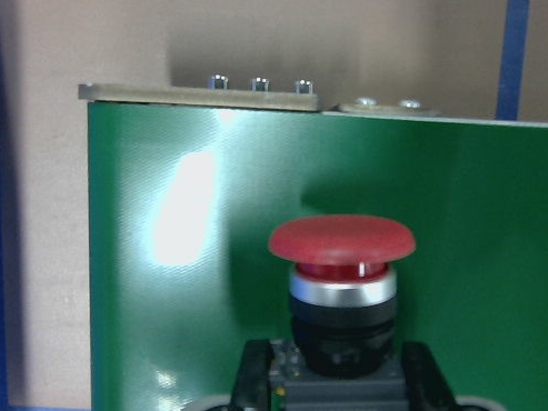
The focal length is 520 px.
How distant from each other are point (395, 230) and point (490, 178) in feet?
0.153

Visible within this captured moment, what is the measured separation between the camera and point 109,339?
0.613 feet

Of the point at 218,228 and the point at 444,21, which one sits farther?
the point at 444,21

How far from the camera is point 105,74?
239 mm

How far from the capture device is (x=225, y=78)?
0.769 feet

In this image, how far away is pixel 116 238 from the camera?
180 millimetres

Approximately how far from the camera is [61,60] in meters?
0.240

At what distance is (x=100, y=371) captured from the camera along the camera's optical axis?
0.624ft

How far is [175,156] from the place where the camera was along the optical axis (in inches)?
6.84

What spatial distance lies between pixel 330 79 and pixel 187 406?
0.482 ft

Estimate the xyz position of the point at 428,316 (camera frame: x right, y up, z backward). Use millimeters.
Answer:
(53, -38, -177)

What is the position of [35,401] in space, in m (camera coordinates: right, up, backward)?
(-0.121, -0.100, -0.272)

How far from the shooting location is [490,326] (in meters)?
0.176

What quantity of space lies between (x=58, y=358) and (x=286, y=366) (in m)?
0.166

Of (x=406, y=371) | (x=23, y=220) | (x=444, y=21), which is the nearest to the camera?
(x=406, y=371)

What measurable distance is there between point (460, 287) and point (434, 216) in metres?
0.027

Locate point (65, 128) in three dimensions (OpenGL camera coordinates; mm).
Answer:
(-97, 36, -245)

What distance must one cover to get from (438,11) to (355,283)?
0.478 ft

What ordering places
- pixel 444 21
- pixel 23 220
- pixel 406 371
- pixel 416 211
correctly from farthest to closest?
1. pixel 23 220
2. pixel 444 21
3. pixel 416 211
4. pixel 406 371

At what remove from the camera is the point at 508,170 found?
0.167 m

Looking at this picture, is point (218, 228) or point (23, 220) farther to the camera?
point (23, 220)

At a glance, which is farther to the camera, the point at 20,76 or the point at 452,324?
the point at 20,76

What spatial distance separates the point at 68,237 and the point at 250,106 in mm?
134
